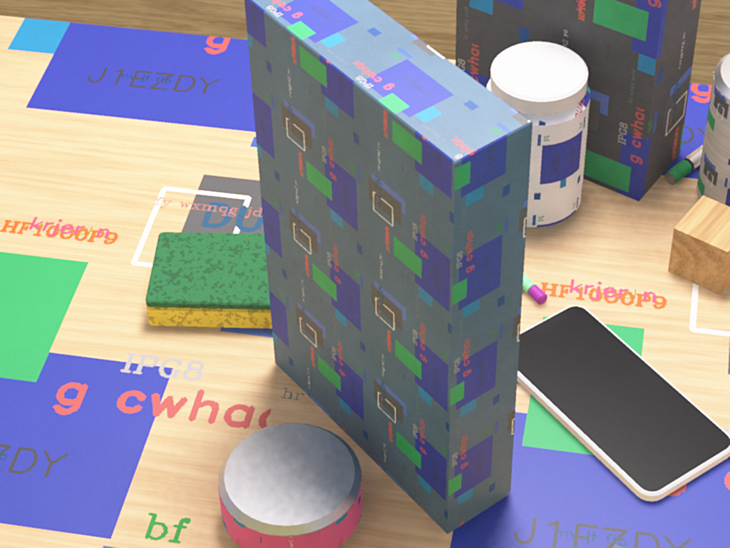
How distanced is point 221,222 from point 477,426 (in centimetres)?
32.4

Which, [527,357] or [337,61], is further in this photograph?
[527,357]

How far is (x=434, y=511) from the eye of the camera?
1020mm

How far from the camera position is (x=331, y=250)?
97.4cm

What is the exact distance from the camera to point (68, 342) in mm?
1140

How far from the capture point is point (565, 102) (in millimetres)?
1133

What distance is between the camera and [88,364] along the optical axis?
3.692 feet

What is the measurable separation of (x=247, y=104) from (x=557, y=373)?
361 mm

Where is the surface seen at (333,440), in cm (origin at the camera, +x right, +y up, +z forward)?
(-1.9, -10.0, 102.8)

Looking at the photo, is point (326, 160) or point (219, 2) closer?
point (326, 160)

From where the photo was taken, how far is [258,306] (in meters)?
1.128

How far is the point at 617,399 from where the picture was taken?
108.3 centimetres

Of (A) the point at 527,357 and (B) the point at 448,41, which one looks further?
(B) the point at 448,41

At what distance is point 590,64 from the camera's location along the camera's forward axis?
3.857ft

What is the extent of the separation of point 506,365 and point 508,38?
0.333 meters

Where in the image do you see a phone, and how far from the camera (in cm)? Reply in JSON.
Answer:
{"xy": [618, 404], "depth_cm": 108.0}

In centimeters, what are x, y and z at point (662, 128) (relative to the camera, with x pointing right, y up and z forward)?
(20.9, 10.2, 120.6)

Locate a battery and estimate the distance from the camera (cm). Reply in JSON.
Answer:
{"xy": [684, 167], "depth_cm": 123.9}

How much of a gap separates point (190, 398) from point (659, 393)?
29.9 cm
